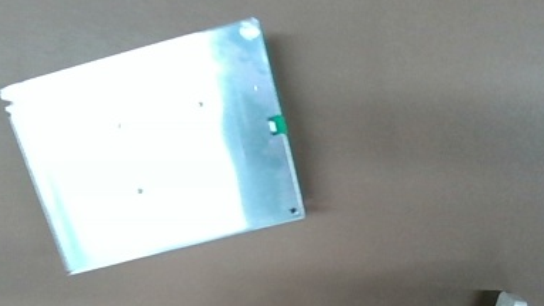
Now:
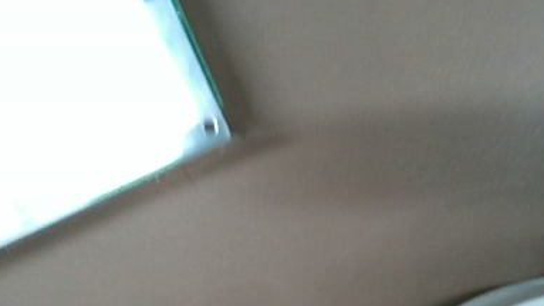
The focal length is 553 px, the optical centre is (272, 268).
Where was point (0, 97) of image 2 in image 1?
[176, 173]
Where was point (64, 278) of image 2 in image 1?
[172, 268]
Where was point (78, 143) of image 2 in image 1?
[216, 206]
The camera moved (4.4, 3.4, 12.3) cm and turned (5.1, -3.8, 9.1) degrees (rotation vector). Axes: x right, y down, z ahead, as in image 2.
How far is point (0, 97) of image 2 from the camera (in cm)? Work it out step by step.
Same point in image 1: (176, 173)
Lens distortion: small
Without the rotation = (176, 173) rotated by (-5.1, 3.8, -9.1) degrees = (204, 237)
Disparity in x = 204 − 0 = 204 px
Pixels from centre = 204 − 272 = -68 px
Depth = (focal length × move right − pixels from centre × move ahead) / disparity = (553 × 4.4 − (-68) × 12.3) / 204 = (2433.2 − (-836.4)) / 204 = 3269.6 / 204 = 16.0 cm
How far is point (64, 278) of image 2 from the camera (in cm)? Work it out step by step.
Same point in image 1: (172, 268)
Lens distortion: small
Without the rotation = (172, 268) rotated by (-5.1, 3.8, -9.1) degrees = (214, 330)
Disparity in x = 214 − 64 = 150 px
Pixels from centre = 214 − 272 = -58 px
Depth = (focal length × move right − pixels from centre × move ahead) / disparity = (553 × 4.4 − (-58) × 12.3) / 150 = (2433.2 − (-713.4)) / 150 = 3146.6 / 150 = 21.0 cm
